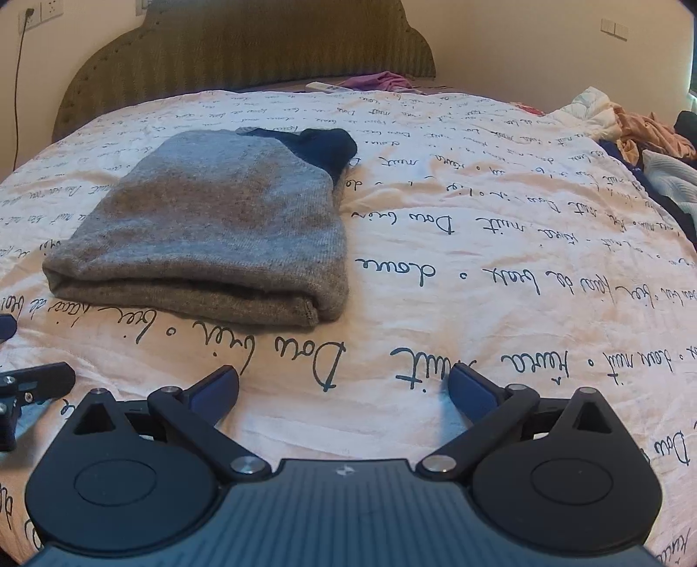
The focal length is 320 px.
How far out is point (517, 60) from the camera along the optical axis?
1365mm

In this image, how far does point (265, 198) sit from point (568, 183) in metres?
0.328

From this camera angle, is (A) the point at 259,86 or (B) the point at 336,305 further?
(A) the point at 259,86

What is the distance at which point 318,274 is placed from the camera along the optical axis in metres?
0.145

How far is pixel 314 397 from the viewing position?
0.130 m

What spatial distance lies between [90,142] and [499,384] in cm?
75.7

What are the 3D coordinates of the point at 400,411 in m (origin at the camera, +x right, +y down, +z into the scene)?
(0.022, 0.048, 0.126)

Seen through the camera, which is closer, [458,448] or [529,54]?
[458,448]

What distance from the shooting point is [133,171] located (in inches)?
8.19

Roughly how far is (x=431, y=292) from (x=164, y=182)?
7.74 inches

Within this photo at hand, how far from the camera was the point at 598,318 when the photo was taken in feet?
0.528

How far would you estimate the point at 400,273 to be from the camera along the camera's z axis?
18.4cm

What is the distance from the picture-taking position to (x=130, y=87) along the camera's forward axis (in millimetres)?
721

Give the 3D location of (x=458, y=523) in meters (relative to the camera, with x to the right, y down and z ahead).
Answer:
(0.018, 0.038, 0.041)

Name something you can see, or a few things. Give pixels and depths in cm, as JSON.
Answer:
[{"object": "garment", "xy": [218, 218], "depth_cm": 18.9}]

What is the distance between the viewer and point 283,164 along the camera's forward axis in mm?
227

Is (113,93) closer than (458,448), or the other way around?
(458,448)

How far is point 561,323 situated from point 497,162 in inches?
10.00
